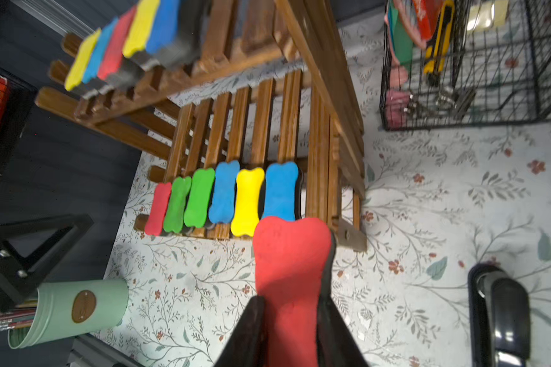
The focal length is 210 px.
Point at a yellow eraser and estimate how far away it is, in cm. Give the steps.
Location: (251, 178)
Edge pixels: (243, 234), (251, 170)
Size in pixels = sqrt((251 - 243)^2 + (234 - 170)^2) = 64 px
True size ≈ 6.8 cm
Depth = focal length * true size / size in pixels = 210 * 6.8 / 64 = 22.3 cm
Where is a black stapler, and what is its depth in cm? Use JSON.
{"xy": [500, 317], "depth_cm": 20.7}
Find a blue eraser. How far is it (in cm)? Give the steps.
Location: (221, 211)
Edge pixels: (220, 222), (227, 163)
Size in pixels = sqrt((227 - 220)^2 + (222 - 163)^2) = 59 px
True size ≈ 7.0 cm
Depth = focal length * true size / size in pixels = 210 * 7.0 / 59 = 24.9 cm
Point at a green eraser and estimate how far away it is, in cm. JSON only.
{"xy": [196, 212], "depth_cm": 27.0}
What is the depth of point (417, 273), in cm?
29.6
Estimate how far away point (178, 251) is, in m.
0.508
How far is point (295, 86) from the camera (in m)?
0.282
